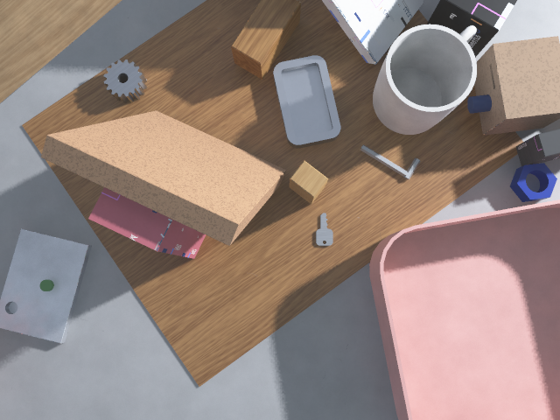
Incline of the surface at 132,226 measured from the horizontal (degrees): 0°
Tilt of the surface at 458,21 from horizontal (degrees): 90°
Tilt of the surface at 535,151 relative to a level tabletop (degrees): 90°
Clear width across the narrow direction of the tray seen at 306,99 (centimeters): 4.3 centimetres
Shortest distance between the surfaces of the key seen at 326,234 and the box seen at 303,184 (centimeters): 1.6 centimetres
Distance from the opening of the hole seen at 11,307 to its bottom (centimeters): 0.8 centimetres
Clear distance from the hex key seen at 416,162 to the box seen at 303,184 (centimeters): 5.9 centimetres
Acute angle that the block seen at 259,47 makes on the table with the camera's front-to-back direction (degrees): 35°
